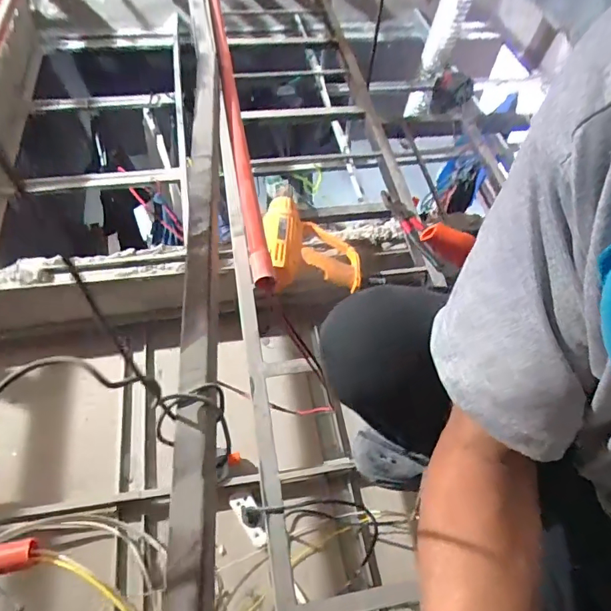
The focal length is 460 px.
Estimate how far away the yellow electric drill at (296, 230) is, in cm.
89.2
